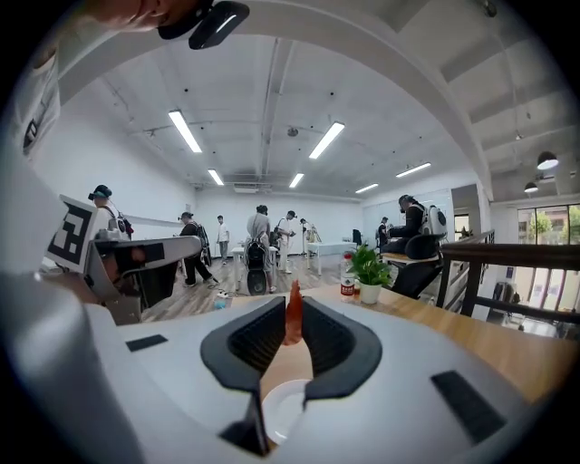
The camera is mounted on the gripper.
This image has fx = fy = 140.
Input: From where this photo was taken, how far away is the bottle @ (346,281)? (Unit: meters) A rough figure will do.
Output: 0.6 m
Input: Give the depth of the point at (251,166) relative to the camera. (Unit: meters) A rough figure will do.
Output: 4.4 m
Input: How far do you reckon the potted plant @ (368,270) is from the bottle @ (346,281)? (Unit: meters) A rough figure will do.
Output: 0.1 m
